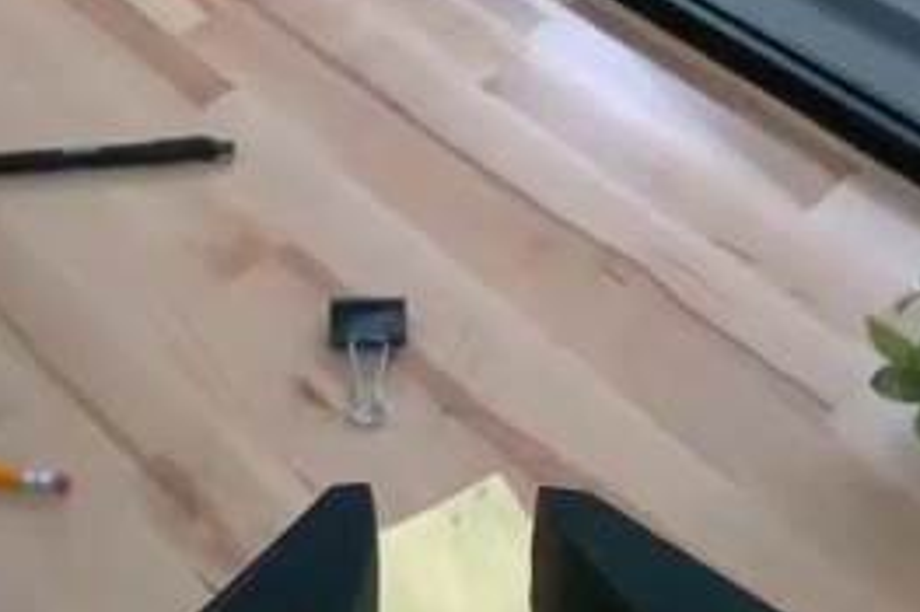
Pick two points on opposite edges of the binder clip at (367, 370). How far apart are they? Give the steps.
Real size ≈ 5.4 cm
Edge pixels: (367, 299), (367, 424)
Size in the image = 424 − 299 = 125 px
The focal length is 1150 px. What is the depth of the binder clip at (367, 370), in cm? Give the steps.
Distance from the camera = focal length × real size / size in the image = 1150 × 5.4 / 125 = 49.7 cm
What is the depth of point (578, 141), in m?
0.546
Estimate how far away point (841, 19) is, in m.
1.839
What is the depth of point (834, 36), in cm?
181.8
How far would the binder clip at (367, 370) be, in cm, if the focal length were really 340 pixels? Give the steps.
Distance from the camera = focal length × real size / size in the image = 340 × 5.4 / 125 = 14.7 cm
